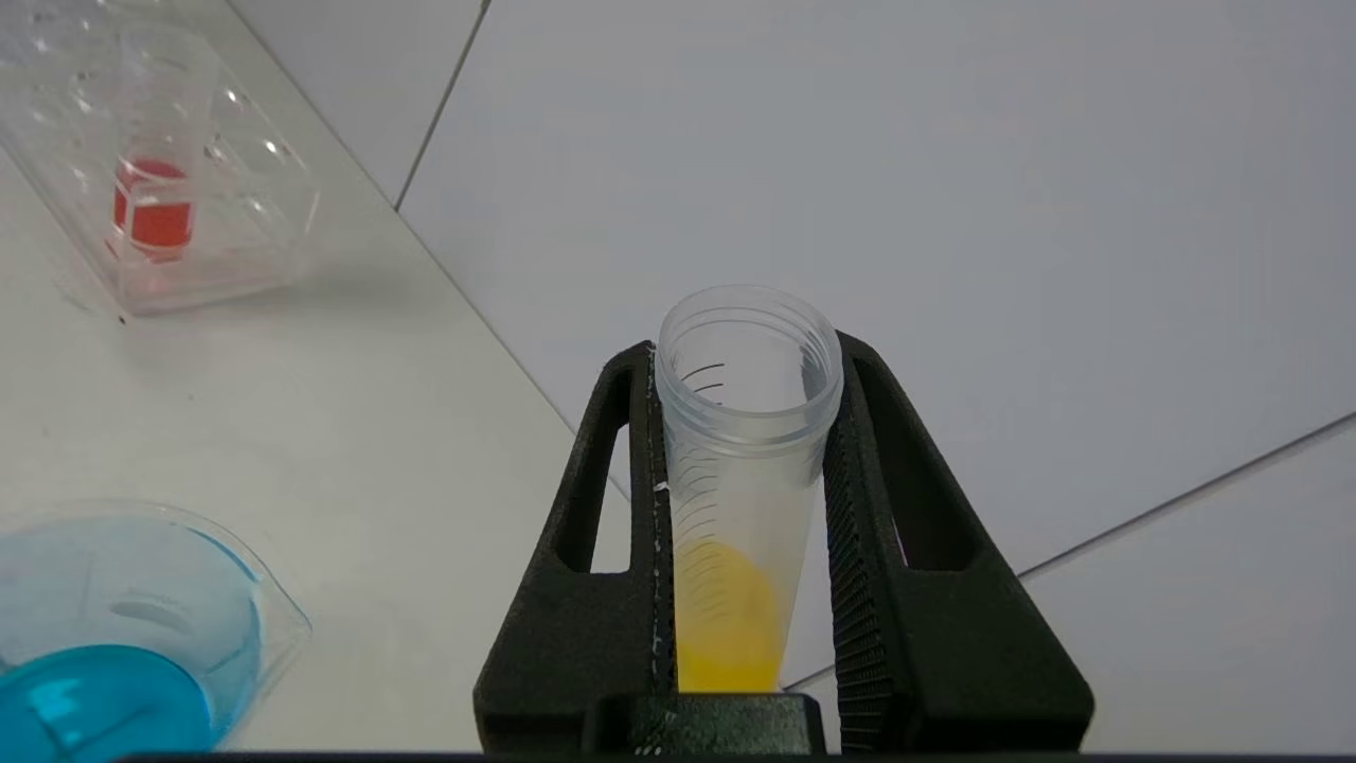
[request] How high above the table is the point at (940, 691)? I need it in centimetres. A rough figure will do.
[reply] 27
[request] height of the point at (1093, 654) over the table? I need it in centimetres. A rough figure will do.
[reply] 17
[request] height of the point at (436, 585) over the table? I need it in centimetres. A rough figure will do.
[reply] 0
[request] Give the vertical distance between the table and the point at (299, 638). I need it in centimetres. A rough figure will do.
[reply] 0
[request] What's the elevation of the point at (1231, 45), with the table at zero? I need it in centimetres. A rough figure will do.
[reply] 34
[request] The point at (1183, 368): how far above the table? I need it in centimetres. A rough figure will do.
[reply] 27
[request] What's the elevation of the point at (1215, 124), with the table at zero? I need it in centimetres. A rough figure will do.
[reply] 33
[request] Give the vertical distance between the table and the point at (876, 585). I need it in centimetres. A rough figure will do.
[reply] 26
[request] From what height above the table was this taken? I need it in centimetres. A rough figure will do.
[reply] 31
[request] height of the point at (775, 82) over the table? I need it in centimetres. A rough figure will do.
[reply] 23
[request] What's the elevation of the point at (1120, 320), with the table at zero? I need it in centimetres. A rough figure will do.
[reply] 27
